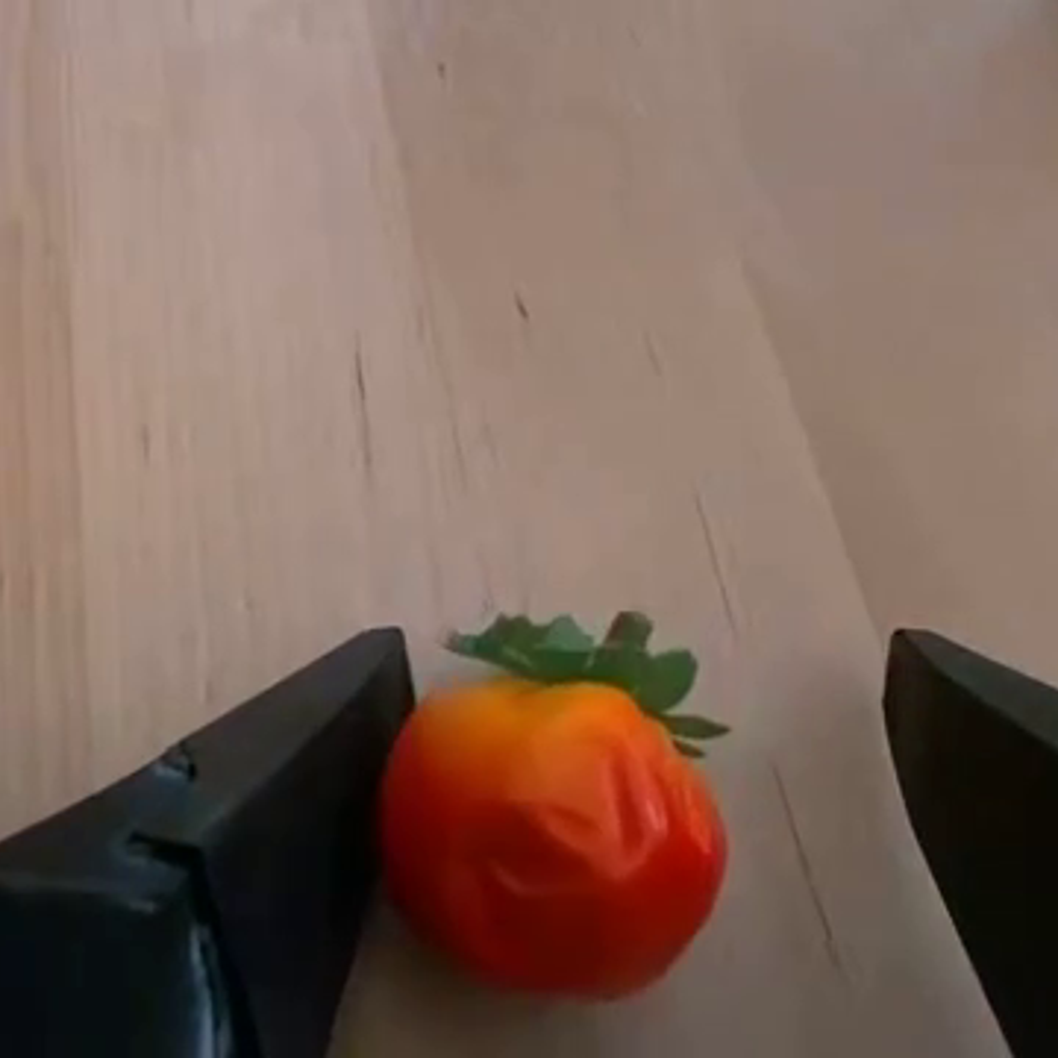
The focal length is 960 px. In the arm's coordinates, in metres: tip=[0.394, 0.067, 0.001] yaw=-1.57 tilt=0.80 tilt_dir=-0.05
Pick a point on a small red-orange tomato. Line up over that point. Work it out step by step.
Small red-orange tomato: pixel (553, 833)
Where the gripper would land: (644, 689)
Error right in the image ≈ -0.012 m
Error up in the image ≈ -0.019 m
Image right, in the arm's axes = (cos(yaw), sin(yaw)) = (cos(-1.57), sin(-1.57)) = (0.001, -1.000)
Image up, in the arm's axes = (-sin(yaw), cos(yaw)) = (1.000, 0.001)
Move = error right · image right + error up · image up = -0.012 · (0.001, -1.000) + (-0.019) · (1.000, 0.001) = (-0.019, 0.012) m
New position = tip + move = (0.394, 0.067) + (-0.019, 0.012) = (0.375, 0.079) m
Distance to move = √((-0.019)² + 0.012²) = 0.022 m
Lined up before moving (within 0.02 m)? 0.022 ≥ 0.02, so no
